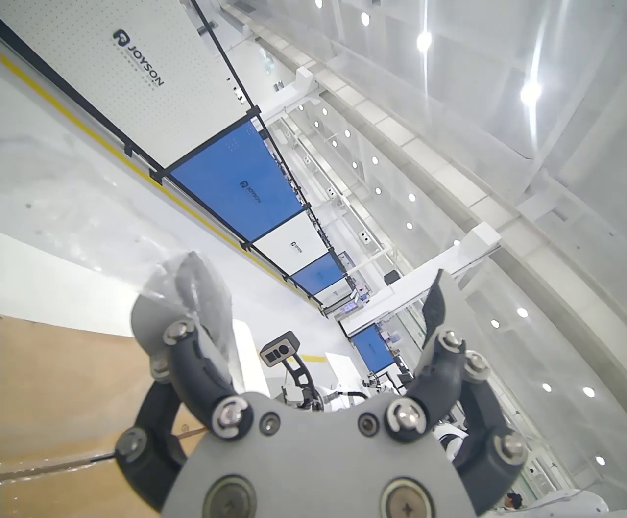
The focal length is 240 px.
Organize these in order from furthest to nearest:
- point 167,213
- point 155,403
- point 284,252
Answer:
1. point 284,252
2. point 167,213
3. point 155,403

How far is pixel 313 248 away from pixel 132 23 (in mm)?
3207

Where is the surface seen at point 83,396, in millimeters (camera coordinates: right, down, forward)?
(-201, 116, 182)

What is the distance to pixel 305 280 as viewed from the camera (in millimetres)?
4634

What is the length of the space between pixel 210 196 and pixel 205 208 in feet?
0.559

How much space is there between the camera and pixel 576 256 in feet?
10.947

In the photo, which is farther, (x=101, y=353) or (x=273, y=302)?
(x=273, y=302)

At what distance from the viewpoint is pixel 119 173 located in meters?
1.686

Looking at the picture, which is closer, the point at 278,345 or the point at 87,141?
the point at 278,345

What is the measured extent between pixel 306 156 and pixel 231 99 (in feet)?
16.650

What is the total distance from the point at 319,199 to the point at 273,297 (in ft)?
12.844

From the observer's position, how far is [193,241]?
7.163ft

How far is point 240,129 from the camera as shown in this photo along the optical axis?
2.140m

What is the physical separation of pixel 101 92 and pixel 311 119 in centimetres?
643.5

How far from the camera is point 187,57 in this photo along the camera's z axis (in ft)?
5.209

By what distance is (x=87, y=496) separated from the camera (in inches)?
5.53

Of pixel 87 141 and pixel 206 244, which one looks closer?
pixel 87 141

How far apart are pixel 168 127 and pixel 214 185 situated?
0.672 meters

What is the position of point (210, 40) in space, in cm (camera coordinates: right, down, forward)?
(-91.0, -179.8, 181.4)

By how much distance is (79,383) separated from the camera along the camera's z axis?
0.607 ft

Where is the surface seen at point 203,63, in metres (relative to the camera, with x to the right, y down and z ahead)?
(-0.876, -1.455, 1.658)

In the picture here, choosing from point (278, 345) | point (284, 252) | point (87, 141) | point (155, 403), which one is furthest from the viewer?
point (284, 252)

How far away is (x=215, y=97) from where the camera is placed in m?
1.857
